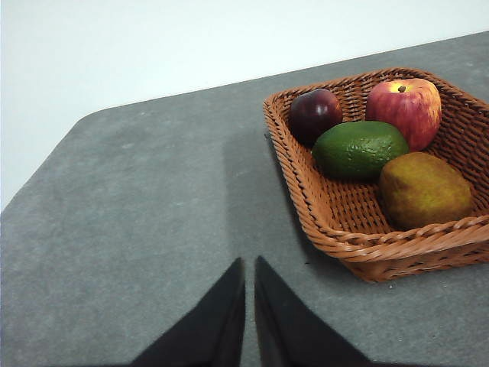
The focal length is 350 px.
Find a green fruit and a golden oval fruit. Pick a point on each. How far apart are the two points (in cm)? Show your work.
Green fruit: pixel (359, 149), depth ≈ 30.7 cm
Golden oval fruit: pixel (424, 190), depth ≈ 24.6 cm
Offset in the image plane ≈ 4.4 cm
Depth offset = 30.7 - 24.6 = 6.1 cm
Straight-line distance = √(offset in the image plane² + depth offset²) = √(4.4² + 6.1²) = 7.5 cm
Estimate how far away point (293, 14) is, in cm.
65.2
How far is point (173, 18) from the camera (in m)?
0.636
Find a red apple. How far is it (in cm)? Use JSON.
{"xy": [405, 107], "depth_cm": 32.6}
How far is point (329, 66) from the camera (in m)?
0.695
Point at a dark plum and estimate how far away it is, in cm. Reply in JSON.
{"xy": [313, 114], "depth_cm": 38.0}
